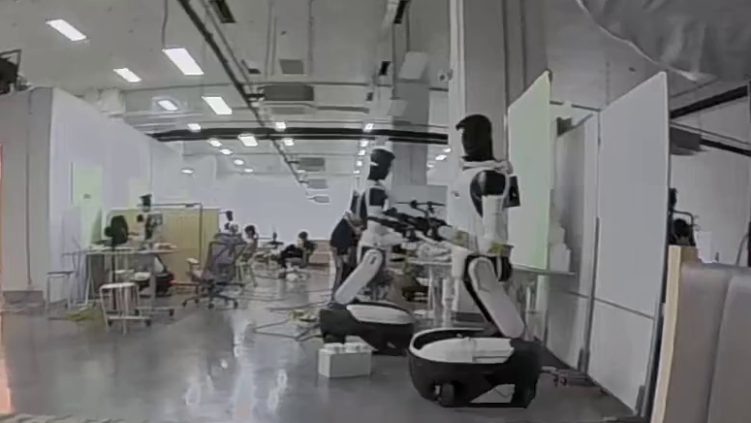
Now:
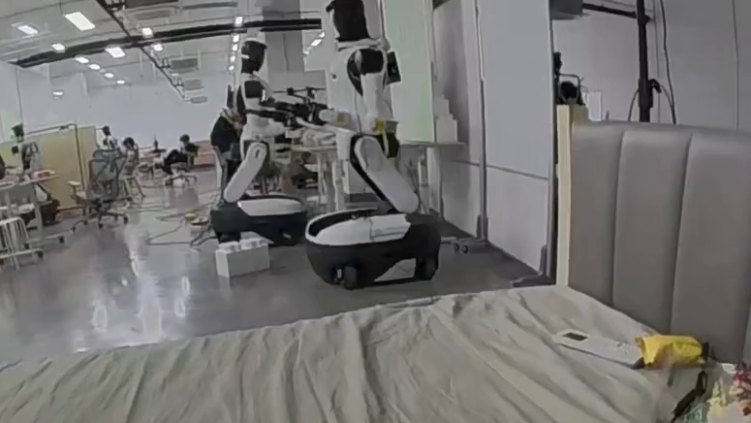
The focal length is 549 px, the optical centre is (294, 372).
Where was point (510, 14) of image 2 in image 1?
[630, 149]
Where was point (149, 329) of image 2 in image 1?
[240, 415]
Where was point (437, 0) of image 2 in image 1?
[562, 127]
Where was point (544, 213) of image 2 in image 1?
[645, 352]
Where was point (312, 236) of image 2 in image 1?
[416, 349]
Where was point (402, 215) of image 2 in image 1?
[506, 340]
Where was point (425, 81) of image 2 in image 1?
[544, 208]
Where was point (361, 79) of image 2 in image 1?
[483, 199]
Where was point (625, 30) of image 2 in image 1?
[740, 169]
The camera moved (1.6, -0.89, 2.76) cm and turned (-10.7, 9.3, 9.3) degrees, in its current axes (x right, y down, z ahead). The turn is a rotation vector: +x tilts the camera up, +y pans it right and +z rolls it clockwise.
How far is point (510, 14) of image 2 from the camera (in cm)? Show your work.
In image 1: (630, 149)
Lens distortion: too large to triangulate
Estimated depth: about 235.6 cm
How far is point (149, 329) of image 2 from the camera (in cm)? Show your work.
In image 1: (240, 415)
Lens distortion: small
Without the rotation = (240, 415) rotated by (10.7, -9.3, -9.3) degrees = (147, 328)
Parallax in x = 147 - 149 = -2 px, too small to triangulate
Estimated depth: about 270.9 cm
